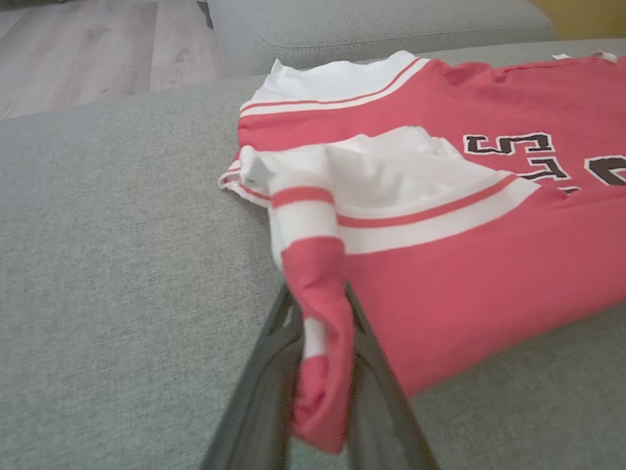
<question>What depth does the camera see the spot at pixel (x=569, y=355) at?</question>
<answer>5.4 inches.</answer>
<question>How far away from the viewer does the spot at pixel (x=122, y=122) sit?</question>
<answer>10.9 inches.</answer>
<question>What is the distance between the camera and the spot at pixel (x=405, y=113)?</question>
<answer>9.6 inches.</answer>
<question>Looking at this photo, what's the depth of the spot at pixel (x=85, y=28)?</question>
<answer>62.3 inches.</answer>
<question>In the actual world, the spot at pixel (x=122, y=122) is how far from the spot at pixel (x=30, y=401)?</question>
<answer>8.6 inches.</answer>
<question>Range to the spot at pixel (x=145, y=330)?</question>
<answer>5.7 inches.</answer>
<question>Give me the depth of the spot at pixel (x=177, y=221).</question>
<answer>7.4 inches.</answer>
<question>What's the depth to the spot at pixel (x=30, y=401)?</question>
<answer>5.0 inches.</answer>
